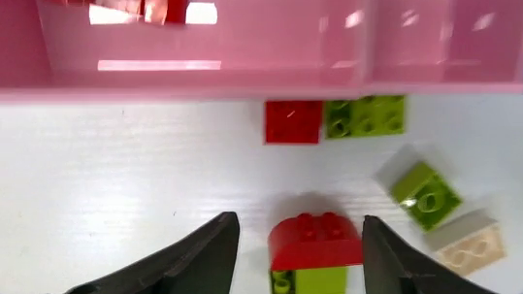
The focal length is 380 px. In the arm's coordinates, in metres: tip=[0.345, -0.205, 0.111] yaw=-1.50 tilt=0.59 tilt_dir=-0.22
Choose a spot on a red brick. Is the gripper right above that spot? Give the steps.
Red brick: pixel (292, 122)
Spot straight below the gripper: (272, 161)
Offset right in the picture ≈ 0.009 m
Offset up in the picture ≈ 0.027 m
Picture right, in the arm's axes = (cos(yaw), sin(yaw)) = (cos(-1.50), sin(-1.50)) = (0.071, -0.997)
Picture up, in the arm's axes = (-sin(yaw), cos(yaw)) = (0.997, 0.071)
Move = offset right × picture right + offset up × picture up = 0.009 × (0.071, -0.997) + 0.027 × (0.997, 0.071) = (0.028, -0.007) m
Target = tip + move = (0.345, -0.205) + (0.028, -0.007) = (0.373, -0.212) m
Distance to move = √(0.028² + (-0.007)²) = 0.029 m
Lined up (within 0.02 m)? 0.029 ≥ 0.02, so no
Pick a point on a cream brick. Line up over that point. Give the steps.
Cream brick: pixel (469, 245)
Spot straight below the gripper: (272, 161)
Offset right in the picture ≈ 0.129 m
Offset up in the picture ≈ -0.058 m
Picture right, in the arm's axes = (cos(yaw), sin(yaw)) = (cos(-1.50), sin(-1.50)) = (0.071, -0.997)
Picture up, in the arm's axes = (-sin(yaw), cos(yaw)) = (0.997, 0.071)
Move = offset right × picture right + offset up × picture up = 0.129 × (0.071, -0.997) + (-0.058) × (0.997, 0.071) = (-0.049, -0.133) m
Target = tip + move = (0.345, -0.205) + (-0.049, -0.133) = (0.296, -0.338) m
Distance to move = √((-0.049)² + (-0.133)²) = 0.142 m
Lined up already (within 0.02 m)? 0.142 ≥ 0.02, so no
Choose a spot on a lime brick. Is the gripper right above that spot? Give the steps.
Lime brick: pixel (365, 116)
Spot straight below the gripper: (272, 161)
Offset right in the picture ≈ 0.050 m
Offset up in the picture ≈ 0.030 m
Picture right, in the arm's axes = (cos(yaw), sin(yaw)) = (cos(-1.50), sin(-1.50)) = (0.071, -0.997)
Picture up, in the arm's axes = (-sin(yaw), cos(yaw)) = (0.997, 0.071)
Move = offset right × picture right + offset up × picture up = 0.050 × (0.071, -0.997) + 0.030 × (0.997, 0.071) = (0.033, -0.048) m
Target = tip + move = (0.345, -0.205) + (0.033, -0.048) = (0.378, -0.253) m
Distance to move = √(0.033² + (-0.048)²) = 0.058 m
Lined up (within 0.02 m)? 0.058 ≥ 0.02, so no
